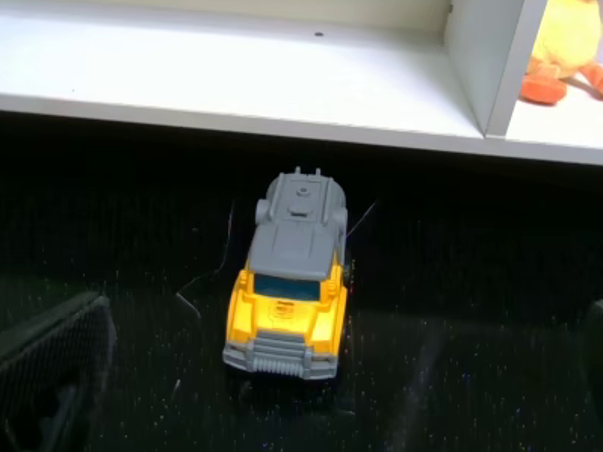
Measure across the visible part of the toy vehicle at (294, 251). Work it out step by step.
Actual span ≈ 11.5 cm
Endpoints: (278, 372), (305, 174)
Apparent span = √((305 - 278)² + (372 - 174)²) = 200 px
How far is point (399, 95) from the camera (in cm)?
33.1
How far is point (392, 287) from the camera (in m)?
0.31
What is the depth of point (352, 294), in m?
0.31
